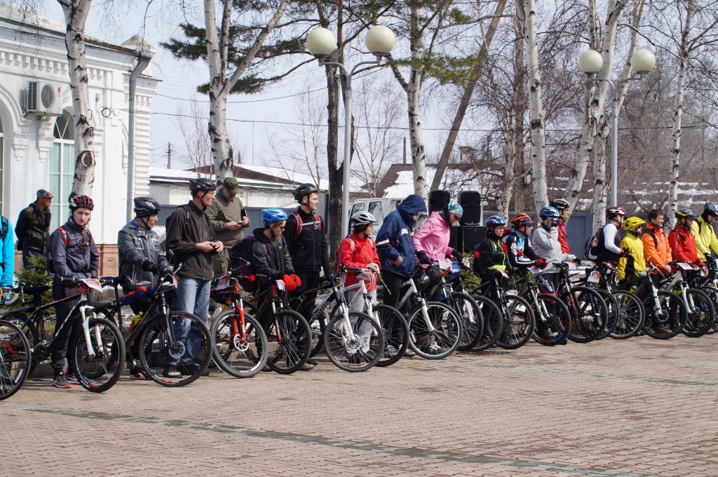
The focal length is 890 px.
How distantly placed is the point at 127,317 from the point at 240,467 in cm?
592

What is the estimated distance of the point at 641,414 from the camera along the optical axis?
23.1 ft

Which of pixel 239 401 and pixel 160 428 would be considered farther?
pixel 239 401

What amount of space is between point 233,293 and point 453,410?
2.82 metres

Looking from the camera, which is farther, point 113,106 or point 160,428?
point 113,106

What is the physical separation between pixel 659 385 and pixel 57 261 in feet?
19.0

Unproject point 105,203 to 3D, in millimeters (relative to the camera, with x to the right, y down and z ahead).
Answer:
(-6026, -842, 21109)

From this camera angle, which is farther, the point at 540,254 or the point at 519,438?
the point at 540,254

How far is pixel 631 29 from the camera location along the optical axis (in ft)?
74.6

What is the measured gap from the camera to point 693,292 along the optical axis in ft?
42.4

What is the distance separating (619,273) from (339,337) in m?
5.44

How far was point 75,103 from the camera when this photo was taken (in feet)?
40.8

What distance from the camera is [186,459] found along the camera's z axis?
5512 mm

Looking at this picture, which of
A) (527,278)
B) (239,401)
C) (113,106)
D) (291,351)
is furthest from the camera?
(113,106)

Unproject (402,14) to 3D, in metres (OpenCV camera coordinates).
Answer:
(0.93, -4.84, 19.17)

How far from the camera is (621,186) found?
5012 centimetres

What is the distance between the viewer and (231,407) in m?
7.33

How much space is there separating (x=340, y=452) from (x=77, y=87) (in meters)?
8.40

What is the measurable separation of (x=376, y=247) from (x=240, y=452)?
496cm

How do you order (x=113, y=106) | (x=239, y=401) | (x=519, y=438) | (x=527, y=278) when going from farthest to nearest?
1. (x=113, y=106)
2. (x=527, y=278)
3. (x=239, y=401)
4. (x=519, y=438)

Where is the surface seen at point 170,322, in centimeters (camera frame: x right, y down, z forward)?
(-181, 80, 848)

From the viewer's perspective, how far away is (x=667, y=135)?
50531 millimetres

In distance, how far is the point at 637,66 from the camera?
58.5ft
